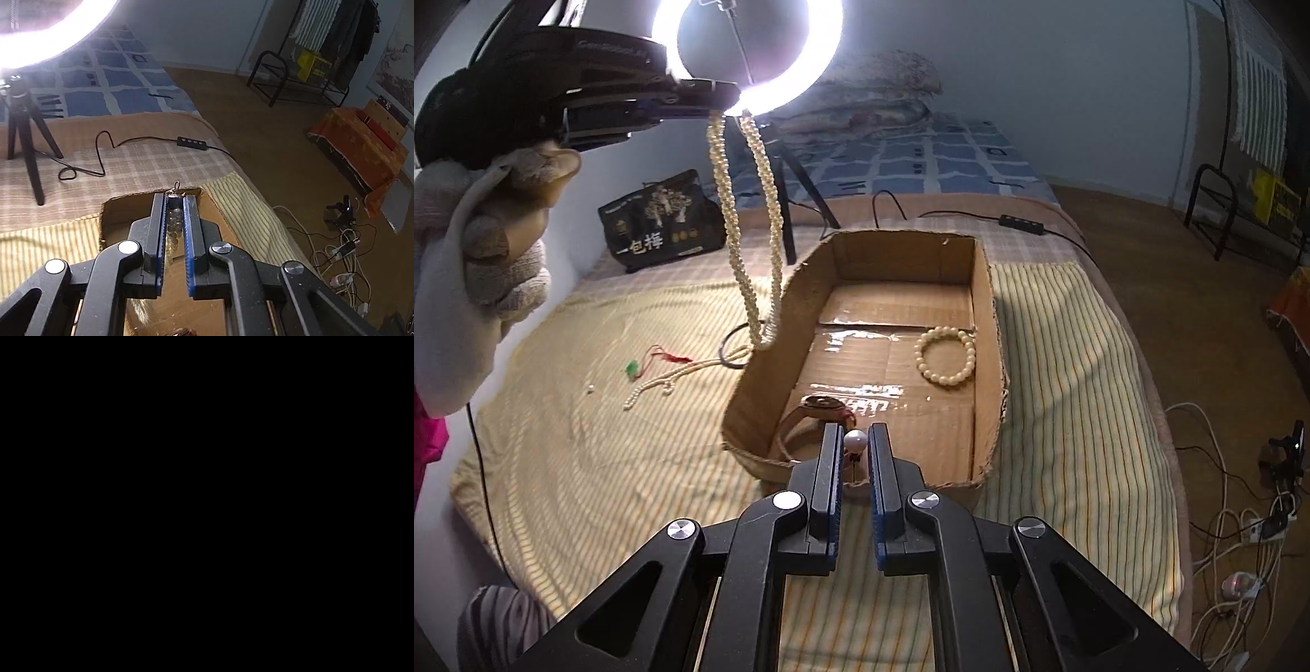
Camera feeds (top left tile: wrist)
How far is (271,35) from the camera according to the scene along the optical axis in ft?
6.370

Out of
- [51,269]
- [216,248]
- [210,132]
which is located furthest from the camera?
[210,132]

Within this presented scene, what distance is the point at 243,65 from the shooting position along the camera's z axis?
2.064 m

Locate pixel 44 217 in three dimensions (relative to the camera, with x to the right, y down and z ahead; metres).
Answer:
(-0.244, 0.084, 0.294)

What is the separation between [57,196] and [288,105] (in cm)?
199.5

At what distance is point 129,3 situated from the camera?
3.907 ft

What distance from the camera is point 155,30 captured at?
1.438m

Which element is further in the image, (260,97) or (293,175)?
(260,97)

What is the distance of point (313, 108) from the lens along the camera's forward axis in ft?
7.294

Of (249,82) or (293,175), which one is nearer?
(293,175)

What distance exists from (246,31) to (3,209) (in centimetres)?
209.4

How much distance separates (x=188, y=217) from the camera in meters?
0.104

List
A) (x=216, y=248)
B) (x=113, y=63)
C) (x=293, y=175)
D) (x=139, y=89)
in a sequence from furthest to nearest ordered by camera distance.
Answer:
1. (x=293, y=175)
2. (x=113, y=63)
3. (x=139, y=89)
4. (x=216, y=248)

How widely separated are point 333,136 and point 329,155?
0.452 feet

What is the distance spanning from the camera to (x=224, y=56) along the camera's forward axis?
1893 millimetres

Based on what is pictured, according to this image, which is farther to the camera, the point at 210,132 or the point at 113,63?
the point at 113,63

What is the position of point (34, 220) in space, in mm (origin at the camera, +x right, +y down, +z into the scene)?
(-256, 90, 281)

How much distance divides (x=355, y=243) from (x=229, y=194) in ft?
2.639

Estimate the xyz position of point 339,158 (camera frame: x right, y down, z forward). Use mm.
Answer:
(938, -41, 1474)

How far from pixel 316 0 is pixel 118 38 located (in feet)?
5.037

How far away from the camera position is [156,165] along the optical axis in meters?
0.461

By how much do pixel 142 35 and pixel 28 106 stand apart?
145.3 centimetres

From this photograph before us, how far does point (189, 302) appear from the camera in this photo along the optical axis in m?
0.293
